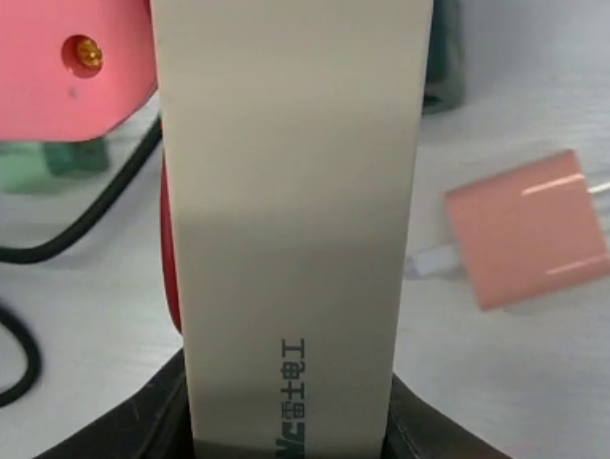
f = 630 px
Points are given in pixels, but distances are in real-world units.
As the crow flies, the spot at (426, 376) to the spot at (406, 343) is 0.014 m.
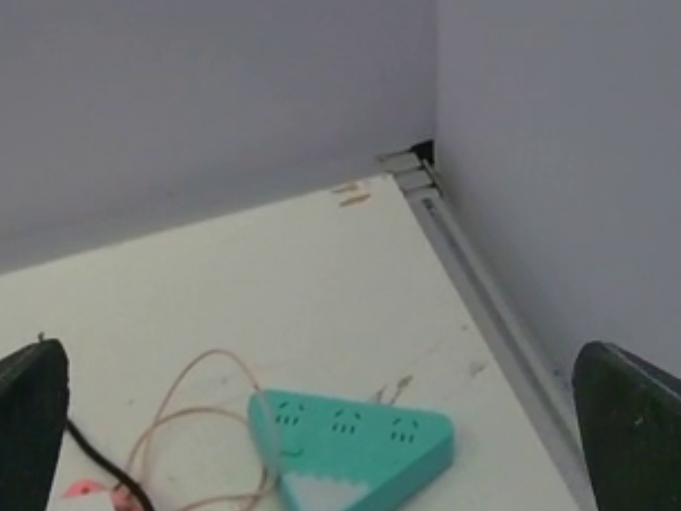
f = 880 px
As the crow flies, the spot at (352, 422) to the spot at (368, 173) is 0.324 m.
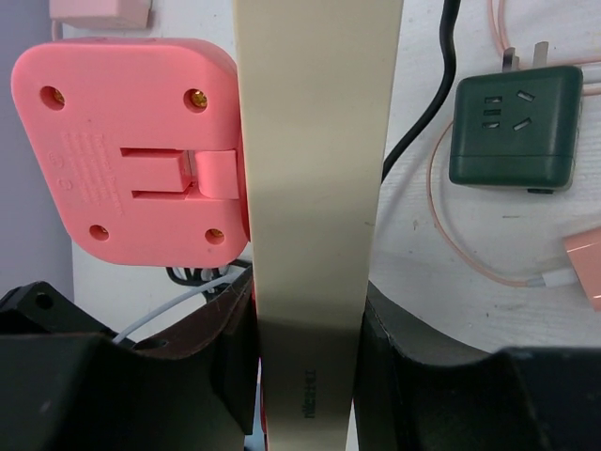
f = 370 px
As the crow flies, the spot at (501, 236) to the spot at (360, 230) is 0.188 m.
